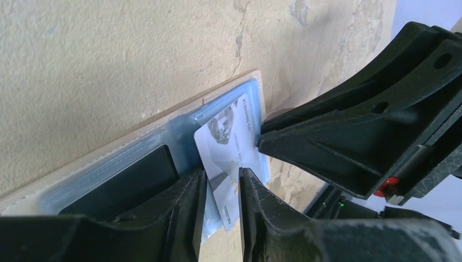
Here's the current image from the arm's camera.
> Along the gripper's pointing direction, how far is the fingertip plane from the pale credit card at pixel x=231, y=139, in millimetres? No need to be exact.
Roughly 24 millimetres.
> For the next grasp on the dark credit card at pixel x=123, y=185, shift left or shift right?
From what I can see, left.
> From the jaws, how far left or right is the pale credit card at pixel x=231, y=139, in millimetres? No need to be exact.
6 millimetres to the right, approximately.
